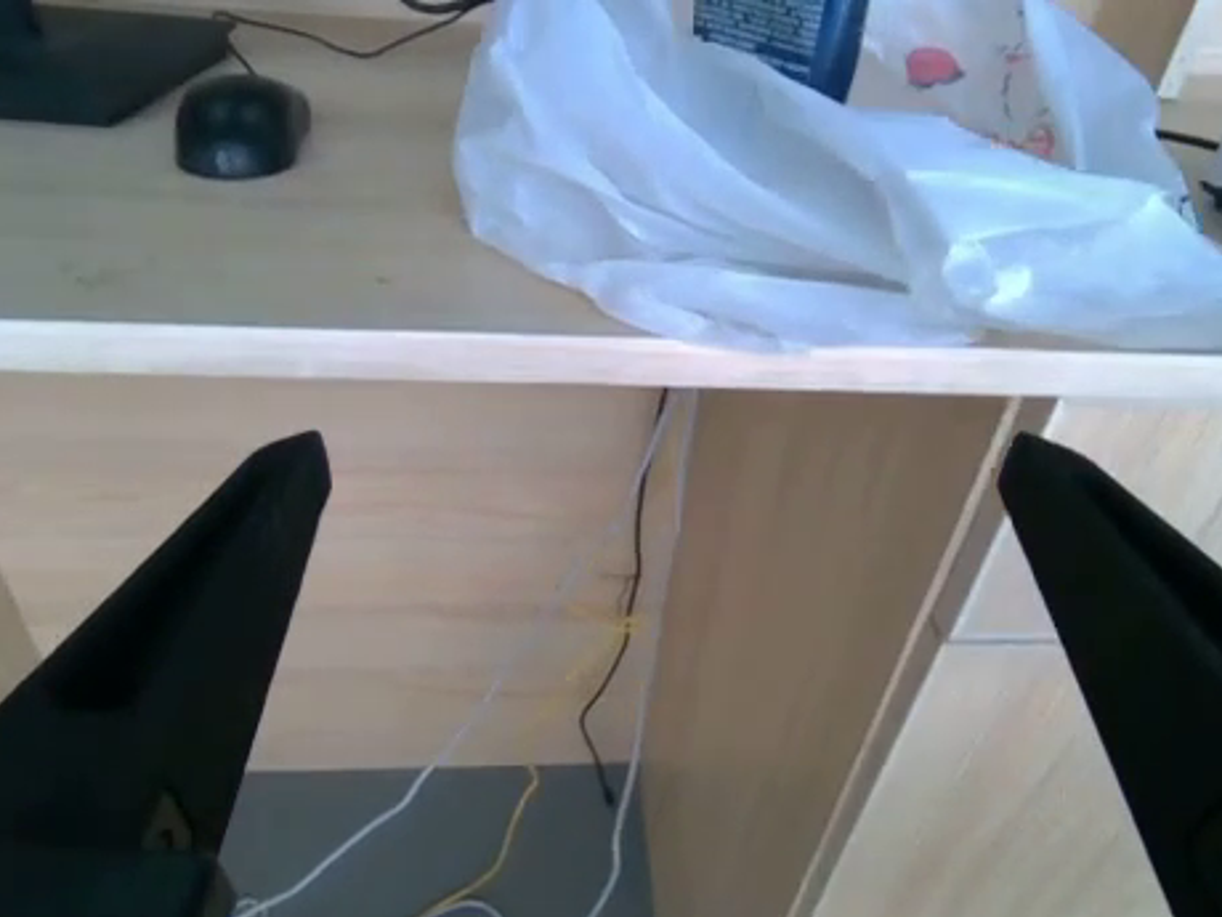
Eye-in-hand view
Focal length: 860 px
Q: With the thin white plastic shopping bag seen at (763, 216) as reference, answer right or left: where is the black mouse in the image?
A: Left
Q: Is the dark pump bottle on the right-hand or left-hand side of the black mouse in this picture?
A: Right
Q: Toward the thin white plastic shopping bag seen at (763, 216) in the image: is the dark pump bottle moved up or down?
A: Down
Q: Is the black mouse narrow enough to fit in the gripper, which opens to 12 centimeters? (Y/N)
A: Y
